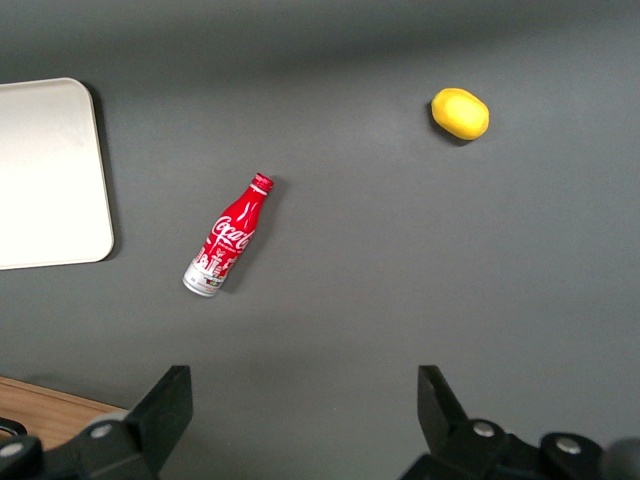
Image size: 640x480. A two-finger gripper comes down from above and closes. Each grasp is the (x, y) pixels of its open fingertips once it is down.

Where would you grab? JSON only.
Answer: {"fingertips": [[212, 220], [254, 247]]}

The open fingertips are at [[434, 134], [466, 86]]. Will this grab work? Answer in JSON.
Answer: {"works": true}

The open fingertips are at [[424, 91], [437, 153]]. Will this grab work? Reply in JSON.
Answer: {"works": false, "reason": "slips"}

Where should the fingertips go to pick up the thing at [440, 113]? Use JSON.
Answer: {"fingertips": [[443, 139], [471, 91]]}

